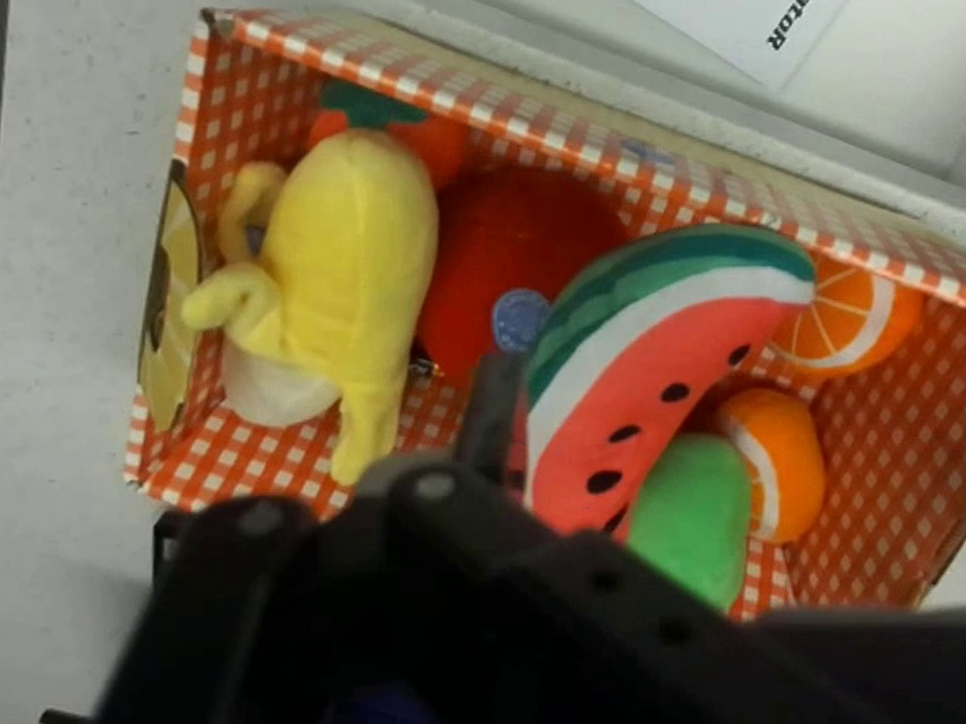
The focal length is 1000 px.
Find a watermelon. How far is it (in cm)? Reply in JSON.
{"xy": [681, 302], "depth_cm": 26.0}
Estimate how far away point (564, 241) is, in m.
0.329
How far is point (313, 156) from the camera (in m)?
0.293
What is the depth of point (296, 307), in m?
0.297
